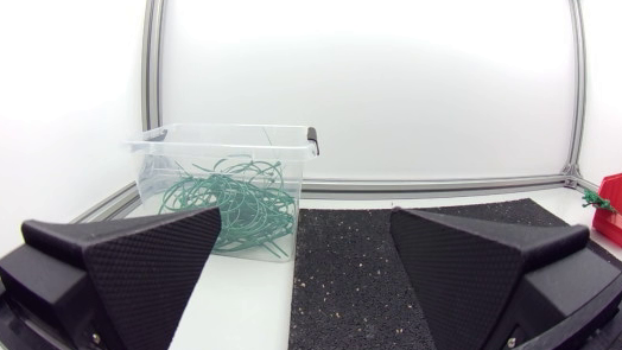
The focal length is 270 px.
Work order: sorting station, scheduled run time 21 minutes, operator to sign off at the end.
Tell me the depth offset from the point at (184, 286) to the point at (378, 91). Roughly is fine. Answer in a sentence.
Along the optical axis, the point at (378, 91) is offset behind the point at (184, 286) by 504 mm.
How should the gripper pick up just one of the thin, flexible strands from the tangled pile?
Pinch a loose end that sticks out and pull it up slowly so the others can slip free.
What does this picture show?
Two black gripper fingers face a clear plastic tub of tangled green strands beside a dark speckled mat, with part of a red container at the right, in a white-walled, metal-framed enclosure.
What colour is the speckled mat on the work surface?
Black with pale specks
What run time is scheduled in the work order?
The scheduled run time is 21 minutes.
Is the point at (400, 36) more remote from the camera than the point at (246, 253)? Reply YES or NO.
YES
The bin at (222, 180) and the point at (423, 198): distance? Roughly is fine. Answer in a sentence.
A straight line from the bin at (222, 180) to the point at (423, 198) would be 483 mm long.
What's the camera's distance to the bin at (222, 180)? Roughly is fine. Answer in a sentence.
In camera coordinates, the bin at (222, 180) has a depth of 328 mm.
